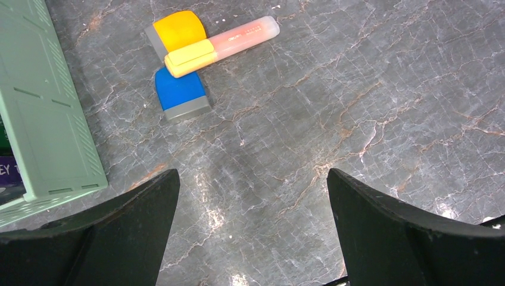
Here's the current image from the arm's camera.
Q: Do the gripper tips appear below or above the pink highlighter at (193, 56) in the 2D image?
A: below
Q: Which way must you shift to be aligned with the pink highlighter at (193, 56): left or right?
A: left
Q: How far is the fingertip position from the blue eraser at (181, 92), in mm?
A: around 133 mm
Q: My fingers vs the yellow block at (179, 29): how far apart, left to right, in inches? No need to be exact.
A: left 3 in
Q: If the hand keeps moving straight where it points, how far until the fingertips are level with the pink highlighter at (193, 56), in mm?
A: around 128 mm
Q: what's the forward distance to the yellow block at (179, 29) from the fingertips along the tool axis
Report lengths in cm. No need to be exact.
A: around 16 cm
